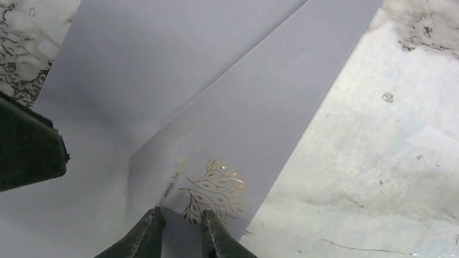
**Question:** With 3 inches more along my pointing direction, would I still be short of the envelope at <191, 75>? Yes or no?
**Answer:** no

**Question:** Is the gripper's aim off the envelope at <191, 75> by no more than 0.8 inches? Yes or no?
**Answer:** no

